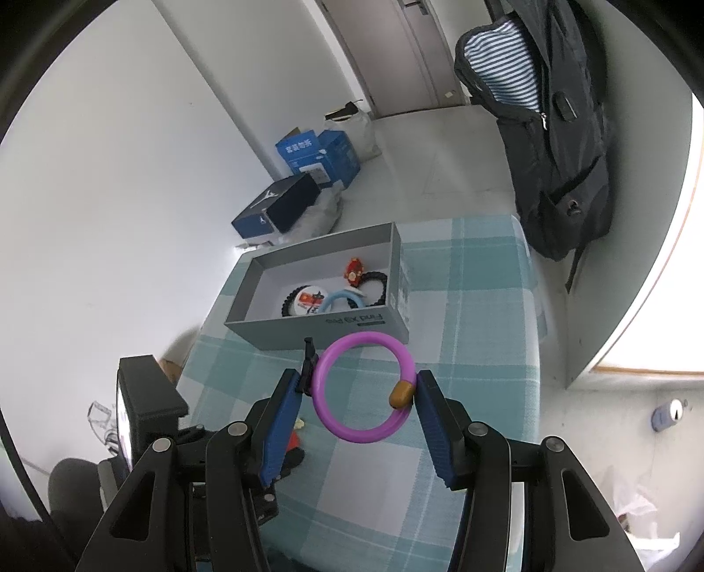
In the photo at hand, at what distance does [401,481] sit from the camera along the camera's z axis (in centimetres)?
17.3

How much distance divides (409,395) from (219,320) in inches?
14.09

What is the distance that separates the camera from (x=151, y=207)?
2.518 feet

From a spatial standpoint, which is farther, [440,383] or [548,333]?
[548,333]

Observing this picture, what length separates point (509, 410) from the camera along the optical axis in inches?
6.70

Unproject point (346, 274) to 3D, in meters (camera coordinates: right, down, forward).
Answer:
(-0.014, -0.033, 0.286)

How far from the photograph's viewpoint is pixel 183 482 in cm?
5.5

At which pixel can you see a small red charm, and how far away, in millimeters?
(354, 269), 292 millimeters

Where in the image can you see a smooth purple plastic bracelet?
(335, 423)

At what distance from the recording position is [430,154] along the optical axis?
1.297 m

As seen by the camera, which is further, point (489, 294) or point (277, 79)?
point (277, 79)

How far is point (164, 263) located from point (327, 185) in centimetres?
92.3

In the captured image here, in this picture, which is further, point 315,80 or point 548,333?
point 315,80

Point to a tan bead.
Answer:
(401, 394)

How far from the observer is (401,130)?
1676 millimetres

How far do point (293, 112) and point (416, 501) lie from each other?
1824 millimetres

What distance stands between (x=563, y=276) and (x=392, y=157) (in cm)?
120.3

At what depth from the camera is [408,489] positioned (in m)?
0.167

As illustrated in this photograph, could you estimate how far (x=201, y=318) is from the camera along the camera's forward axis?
3.361 feet

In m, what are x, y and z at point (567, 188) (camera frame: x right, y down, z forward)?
(0.285, -0.159, 0.264)
